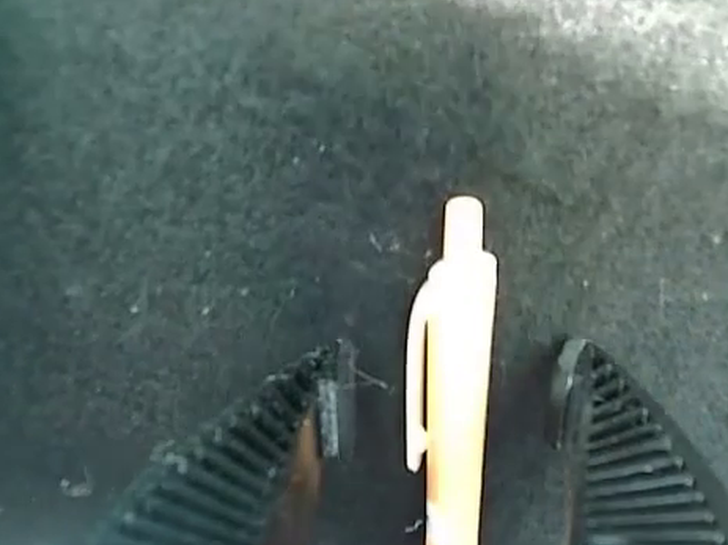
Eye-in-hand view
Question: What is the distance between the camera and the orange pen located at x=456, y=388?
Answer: 139 millimetres

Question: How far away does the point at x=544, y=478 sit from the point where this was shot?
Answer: 160 millimetres

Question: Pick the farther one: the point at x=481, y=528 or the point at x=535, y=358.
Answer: the point at x=481, y=528

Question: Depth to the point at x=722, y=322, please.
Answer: 140 millimetres

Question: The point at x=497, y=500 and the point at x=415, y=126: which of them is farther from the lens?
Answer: the point at x=497, y=500

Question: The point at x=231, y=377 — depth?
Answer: 155 millimetres

